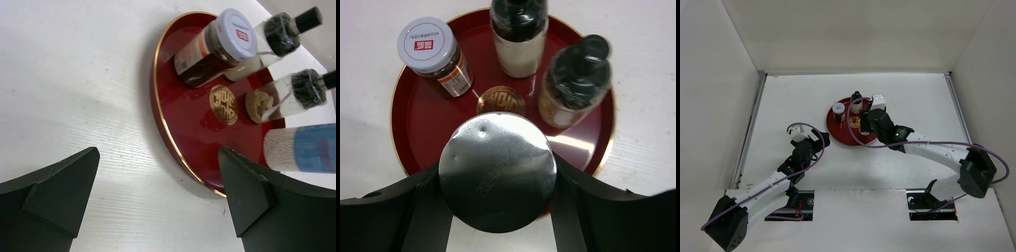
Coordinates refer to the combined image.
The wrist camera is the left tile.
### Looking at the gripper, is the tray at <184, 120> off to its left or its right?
right

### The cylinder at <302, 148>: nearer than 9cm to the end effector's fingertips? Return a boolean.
false

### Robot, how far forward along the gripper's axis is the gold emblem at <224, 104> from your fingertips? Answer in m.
roughly 0.166m

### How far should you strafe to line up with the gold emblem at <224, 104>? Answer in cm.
right by 10.5cm

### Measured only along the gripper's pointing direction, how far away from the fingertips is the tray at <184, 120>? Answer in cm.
roughly 10.6cm

